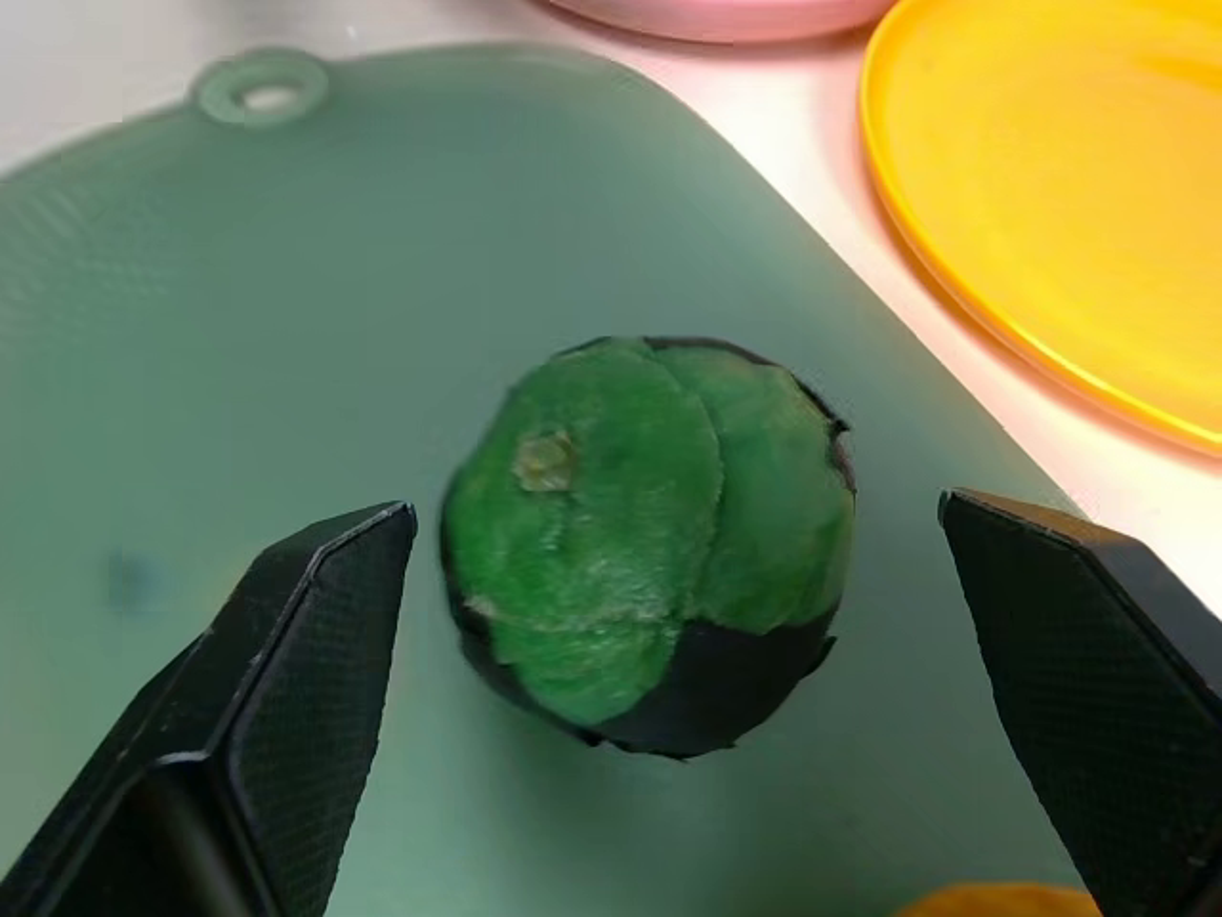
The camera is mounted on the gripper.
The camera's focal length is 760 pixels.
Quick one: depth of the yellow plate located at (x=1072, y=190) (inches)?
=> 8.3 in
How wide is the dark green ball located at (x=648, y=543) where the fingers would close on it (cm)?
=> 5.7 cm
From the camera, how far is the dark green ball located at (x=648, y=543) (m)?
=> 0.094 m
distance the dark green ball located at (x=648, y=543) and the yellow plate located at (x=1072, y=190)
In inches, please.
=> 7.6 in
